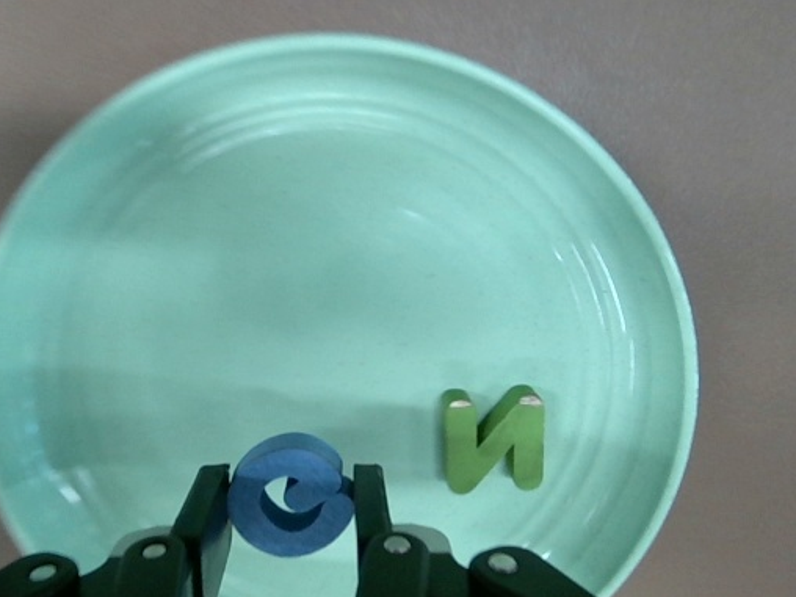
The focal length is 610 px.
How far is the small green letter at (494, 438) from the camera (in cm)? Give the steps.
True size ≈ 2.9 cm
Opposite edges: (445, 441), (542, 437)
Apparent size = √((542 - 445)² + (441 - 437)²) = 97 px
Depth = focal length · true size / apparent size = 610 · 2.9 / 97 = 18.2 cm
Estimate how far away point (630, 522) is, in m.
0.170
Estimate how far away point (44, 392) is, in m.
0.180
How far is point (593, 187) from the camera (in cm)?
15.3
